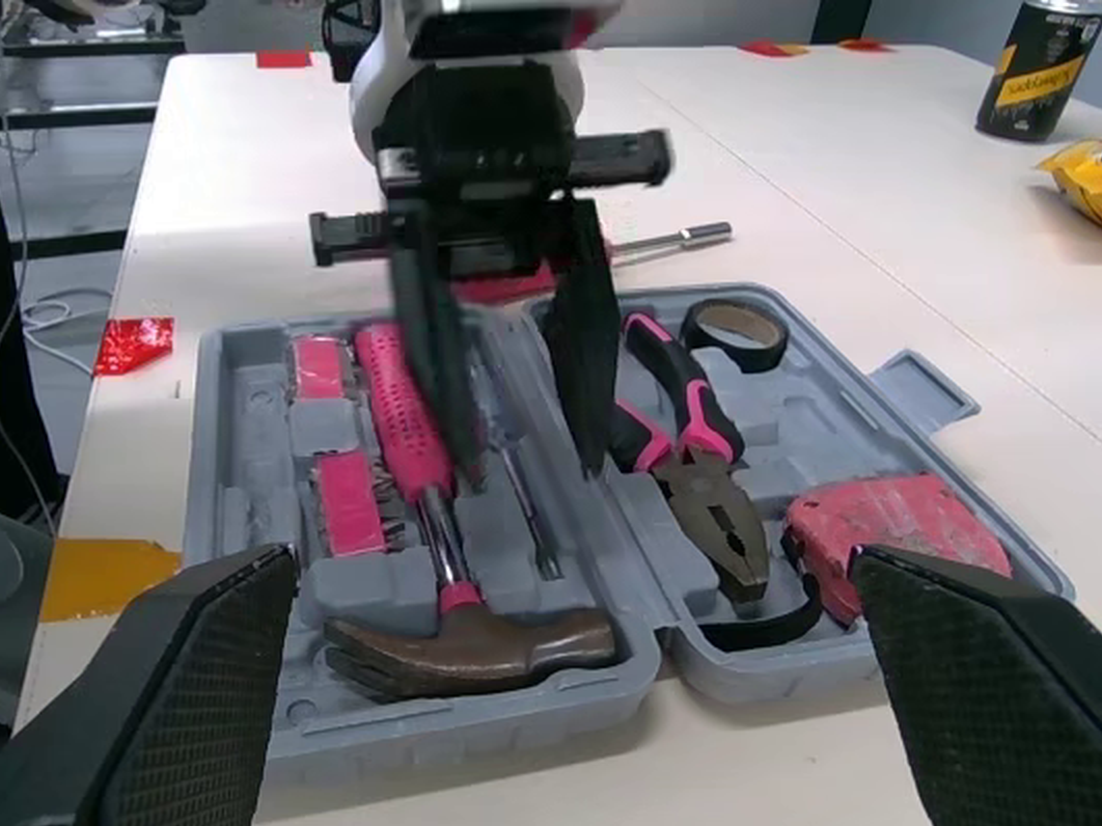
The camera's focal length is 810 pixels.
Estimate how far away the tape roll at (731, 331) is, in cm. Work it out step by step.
True size ≈ 4.3 cm
Edge pixels: (688, 312), (783, 354)
Size in the image = sqrt((783 - 688)^2 + (354 - 312)^2) = 104 px
Distance = focal length * true size / size in the image = 810 * 4.3 / 104 = 33.5 cm
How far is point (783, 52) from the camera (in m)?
0.810
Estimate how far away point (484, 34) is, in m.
0.174
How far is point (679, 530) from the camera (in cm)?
24.7
